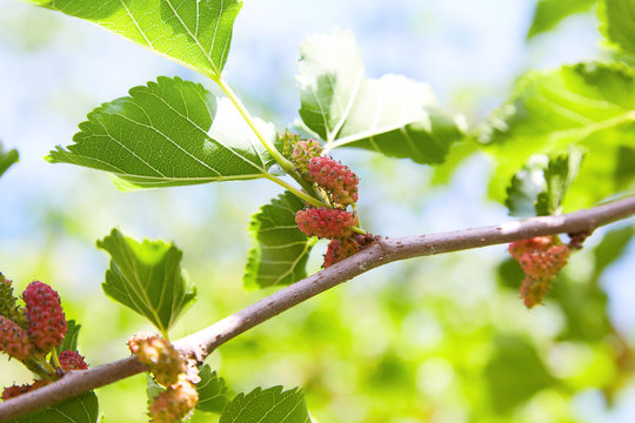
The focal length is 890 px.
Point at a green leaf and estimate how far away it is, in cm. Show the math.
Position in the image: (168, 138)
Edge pixels: (51, 152), (272, 135)
Apparent size = √((272 - 51)² + (152 - 135)²) = 222 px
Physical size ≈ 6.2 cm
Depth = focal length × physical size / apparent size = 890 × 6.2 / 222 = 24.9 cm
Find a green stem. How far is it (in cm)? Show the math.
Position in the image: (253, 126)
Edge pixels: (216, 76), (291, 173)
Apparent size = √((291 - 216)² + (173 - 76)²) = 123 px
Physical size ≈ 3.5 cm
Depth = focal length × physical size / apparent size = 890 × 3.5 / 123 = 25.3 cm
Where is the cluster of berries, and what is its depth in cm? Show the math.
Position in the image: (332, 192)
Edge pixels: (296, 135), (346, 256)
Apparent size = √((346 - 296)² + (256 - 135)²) = 131 px
Physical size ≈ 3.7 cm
Depth = focal length × physical size / apparent size = 890 × 3.7 / 131 = 25.1 cm
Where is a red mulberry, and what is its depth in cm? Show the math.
Position in the image: (44, 316)
Edge pixels: (37, 281), (51, 349)
Apparent size = √((51 - 37)² + (349 - 281)²) = 69 px
Physical size ≈ 1.8 cm
Depth = focal length × physical size / apparent size = 890 × 1.8 / 69 = 23.2 cm
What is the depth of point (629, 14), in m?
0.287
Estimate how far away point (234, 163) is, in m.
0.256
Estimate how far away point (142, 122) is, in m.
0.248
